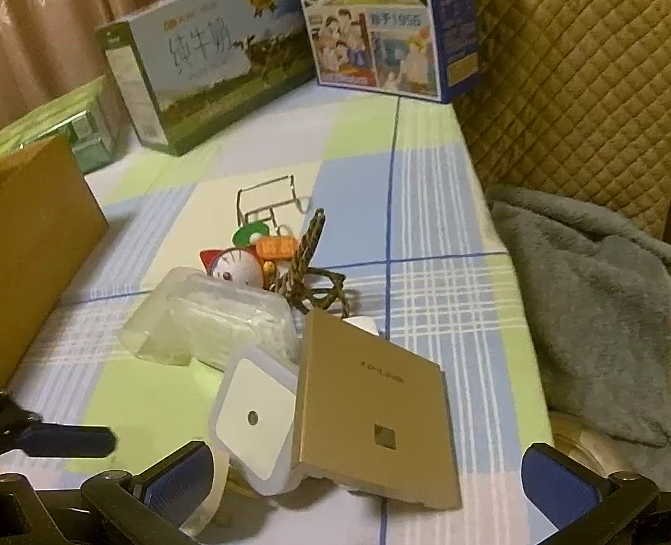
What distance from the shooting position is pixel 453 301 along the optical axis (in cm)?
32.0

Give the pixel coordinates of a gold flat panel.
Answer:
[375,409]

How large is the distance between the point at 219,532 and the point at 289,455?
0.221 ft

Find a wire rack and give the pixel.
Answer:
(269, 203)

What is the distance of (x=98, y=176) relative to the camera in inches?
25.26

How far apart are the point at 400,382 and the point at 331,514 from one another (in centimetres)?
7.9

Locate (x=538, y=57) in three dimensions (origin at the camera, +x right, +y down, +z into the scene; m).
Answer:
(0.280, -0.316, 0.593)

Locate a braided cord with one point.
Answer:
(304,255)

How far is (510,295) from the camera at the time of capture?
313 mm

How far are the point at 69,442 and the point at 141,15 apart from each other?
494 mm

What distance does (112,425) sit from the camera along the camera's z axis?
29.8 cm

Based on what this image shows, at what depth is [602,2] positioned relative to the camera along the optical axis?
528 mm

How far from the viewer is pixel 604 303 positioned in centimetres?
58.4

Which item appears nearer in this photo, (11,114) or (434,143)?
(434,143)

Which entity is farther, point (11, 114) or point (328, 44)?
point (11, 114)

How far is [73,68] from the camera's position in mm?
1475

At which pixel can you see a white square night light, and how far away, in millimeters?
(254, 420), 233 millimeters

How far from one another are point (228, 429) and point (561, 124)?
651mm

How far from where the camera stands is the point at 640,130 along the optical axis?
0.62 meters

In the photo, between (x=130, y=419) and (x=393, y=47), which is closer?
(x=130, y=419)

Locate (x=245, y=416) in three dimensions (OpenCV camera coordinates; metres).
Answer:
(-0.047, 0.073, 0.236)

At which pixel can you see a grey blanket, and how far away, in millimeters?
[592, 299], 586 millimeters
